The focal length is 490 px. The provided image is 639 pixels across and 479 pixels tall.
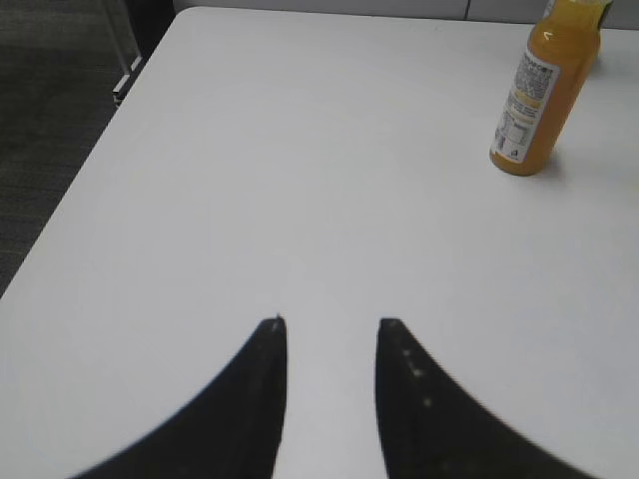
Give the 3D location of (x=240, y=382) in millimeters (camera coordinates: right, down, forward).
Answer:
(-15, 28, 87)

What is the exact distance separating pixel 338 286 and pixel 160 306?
0.479 ft

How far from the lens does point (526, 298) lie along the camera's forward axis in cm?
38.9

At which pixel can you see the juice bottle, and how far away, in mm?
(544, 90), 404 mm

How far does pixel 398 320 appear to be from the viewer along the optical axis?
381 millimetres

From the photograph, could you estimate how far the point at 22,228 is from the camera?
4.156 ft

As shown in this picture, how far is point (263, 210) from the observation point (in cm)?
46.1

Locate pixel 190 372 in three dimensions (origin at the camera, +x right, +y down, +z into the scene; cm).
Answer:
(-9.7, 10.8, 36.1)

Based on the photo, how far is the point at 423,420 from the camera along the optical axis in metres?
0.08

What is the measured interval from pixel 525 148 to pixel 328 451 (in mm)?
310

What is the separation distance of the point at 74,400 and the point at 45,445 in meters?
0.03

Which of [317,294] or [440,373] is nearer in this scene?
[440,373]

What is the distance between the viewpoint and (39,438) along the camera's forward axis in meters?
0.34

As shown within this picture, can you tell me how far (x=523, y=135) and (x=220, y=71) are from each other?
37.1 cm

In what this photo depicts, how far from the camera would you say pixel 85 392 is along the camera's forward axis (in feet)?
1.16

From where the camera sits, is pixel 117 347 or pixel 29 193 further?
pixel 29 193

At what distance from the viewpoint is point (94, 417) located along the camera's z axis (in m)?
0.34

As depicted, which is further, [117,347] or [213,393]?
[117,347]
